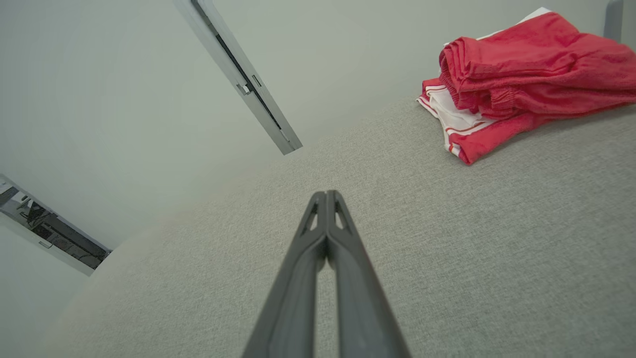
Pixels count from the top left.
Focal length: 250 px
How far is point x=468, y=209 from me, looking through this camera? 20.9 centimetres
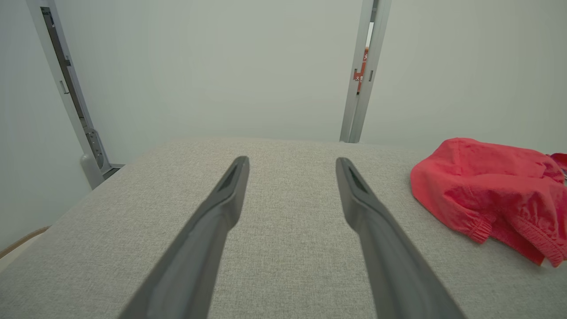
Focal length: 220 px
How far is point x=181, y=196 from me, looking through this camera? 31.6 centimetres
